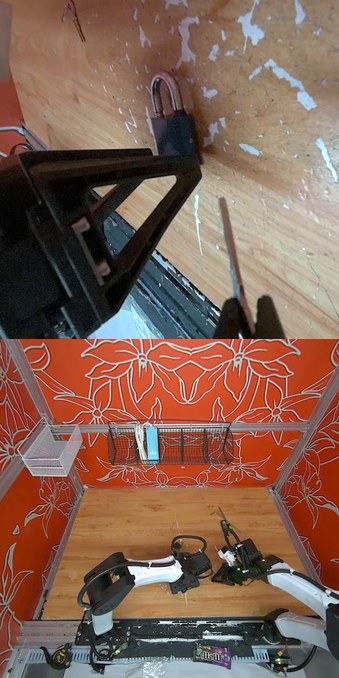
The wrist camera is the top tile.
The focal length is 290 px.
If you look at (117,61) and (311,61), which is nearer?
(311,61)

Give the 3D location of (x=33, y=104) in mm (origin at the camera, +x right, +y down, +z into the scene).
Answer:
(-217, -107, 570)

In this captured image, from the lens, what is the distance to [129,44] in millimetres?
234

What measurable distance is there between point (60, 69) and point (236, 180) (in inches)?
11.84

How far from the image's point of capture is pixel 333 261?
12.9 centimetres

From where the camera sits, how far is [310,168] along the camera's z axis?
12.4 cm

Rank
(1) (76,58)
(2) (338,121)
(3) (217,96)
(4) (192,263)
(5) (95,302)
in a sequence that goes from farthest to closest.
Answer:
(1) (76,58) → (4) (192,263) → (3) (217,96) → (5) (95,302) → (2) (338,121)

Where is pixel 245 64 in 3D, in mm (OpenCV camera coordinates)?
(38, -49, 140)

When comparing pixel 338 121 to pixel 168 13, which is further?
pixel 168 13

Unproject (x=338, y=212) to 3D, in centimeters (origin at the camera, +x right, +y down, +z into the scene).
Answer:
(7.5, 1.9, 11.8)

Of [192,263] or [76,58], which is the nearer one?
[192,263]

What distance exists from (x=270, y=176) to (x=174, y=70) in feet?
0.305

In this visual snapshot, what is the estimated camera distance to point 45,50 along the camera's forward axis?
1.382 ft

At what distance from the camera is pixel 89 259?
13.9 centimetres

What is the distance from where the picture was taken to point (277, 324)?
0.078 metres

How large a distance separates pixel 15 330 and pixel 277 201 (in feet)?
0.394

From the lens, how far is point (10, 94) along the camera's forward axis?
716 millimetres

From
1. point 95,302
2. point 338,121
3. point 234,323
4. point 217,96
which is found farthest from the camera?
point 217,96

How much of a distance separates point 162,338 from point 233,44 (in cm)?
34.2

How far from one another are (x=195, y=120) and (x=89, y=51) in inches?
6.40

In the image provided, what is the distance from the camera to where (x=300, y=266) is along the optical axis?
0.149m

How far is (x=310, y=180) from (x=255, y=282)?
89mm

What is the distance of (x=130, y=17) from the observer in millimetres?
220
